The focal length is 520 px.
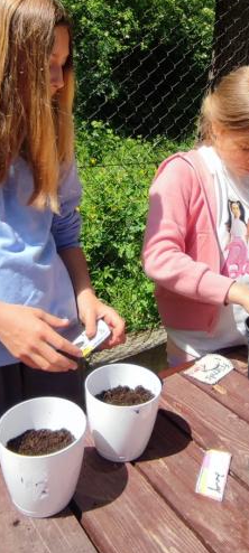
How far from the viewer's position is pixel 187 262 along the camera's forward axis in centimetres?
155

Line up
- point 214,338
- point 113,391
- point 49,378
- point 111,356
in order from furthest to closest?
point 111,356 > point 214,338 > point 49,378 > point 113,391

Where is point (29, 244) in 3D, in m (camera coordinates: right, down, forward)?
(-0.23, -0.08, 1.27)

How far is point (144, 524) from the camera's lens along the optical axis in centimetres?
100

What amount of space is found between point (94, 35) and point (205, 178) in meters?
6.34

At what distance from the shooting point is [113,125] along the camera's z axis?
22.1 ft

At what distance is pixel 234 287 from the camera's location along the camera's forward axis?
4.92ft

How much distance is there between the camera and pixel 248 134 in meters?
1.63

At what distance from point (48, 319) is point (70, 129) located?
595 mm

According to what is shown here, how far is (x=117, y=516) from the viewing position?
40.0 inches

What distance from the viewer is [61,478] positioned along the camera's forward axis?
95cm

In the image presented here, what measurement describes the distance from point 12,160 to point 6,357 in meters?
0.48

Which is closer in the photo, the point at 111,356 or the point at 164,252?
the point at 164,252

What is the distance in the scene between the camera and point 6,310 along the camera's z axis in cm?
107

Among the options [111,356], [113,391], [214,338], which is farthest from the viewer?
[111,356]

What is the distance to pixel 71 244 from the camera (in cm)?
155

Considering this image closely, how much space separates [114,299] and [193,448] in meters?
1.85

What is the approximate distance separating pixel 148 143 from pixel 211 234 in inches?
122

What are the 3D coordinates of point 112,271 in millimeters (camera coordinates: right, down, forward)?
(-69, -38, 3117)

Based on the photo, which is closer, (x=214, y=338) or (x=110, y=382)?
(x=110, y=382)

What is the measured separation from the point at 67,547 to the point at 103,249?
7.44 ft

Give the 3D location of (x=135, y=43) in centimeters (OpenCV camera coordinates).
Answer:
(16, -349, 738)

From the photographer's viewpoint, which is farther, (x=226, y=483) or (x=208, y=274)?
(x=208, y=274)
